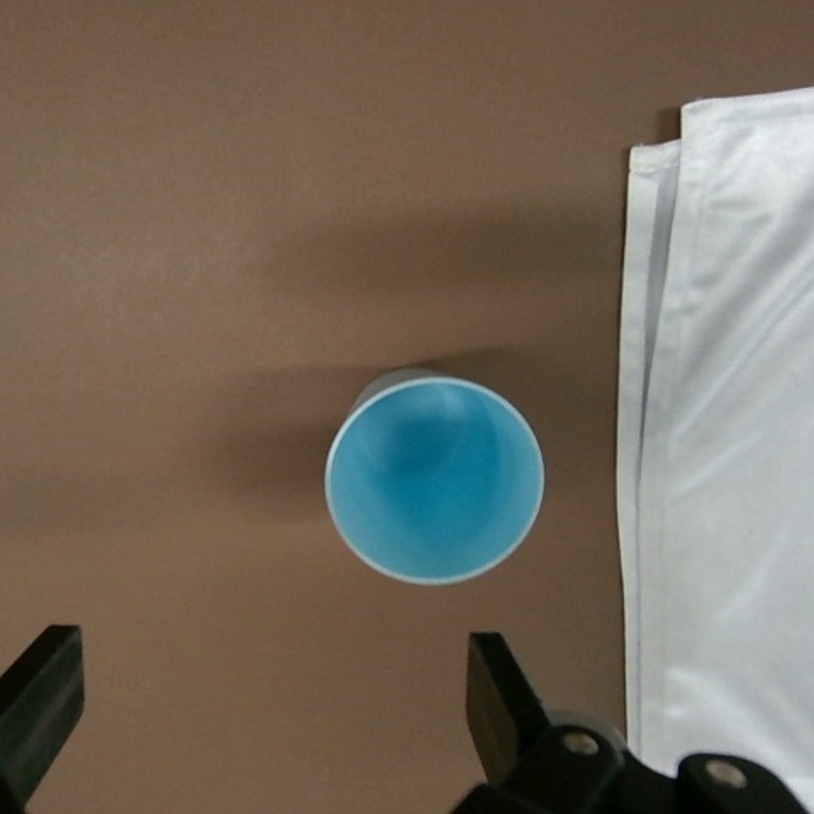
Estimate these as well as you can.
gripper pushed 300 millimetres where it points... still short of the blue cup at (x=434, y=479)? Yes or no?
no
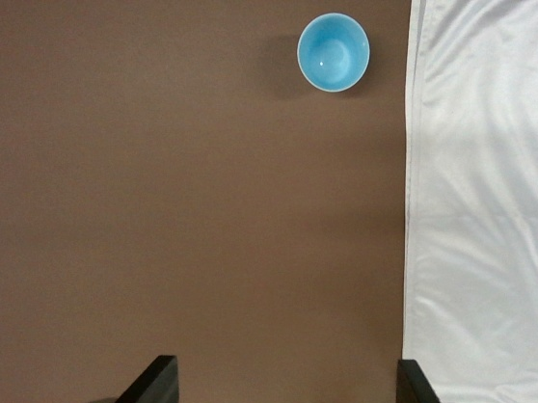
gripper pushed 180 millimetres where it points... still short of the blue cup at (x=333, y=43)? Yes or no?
yes
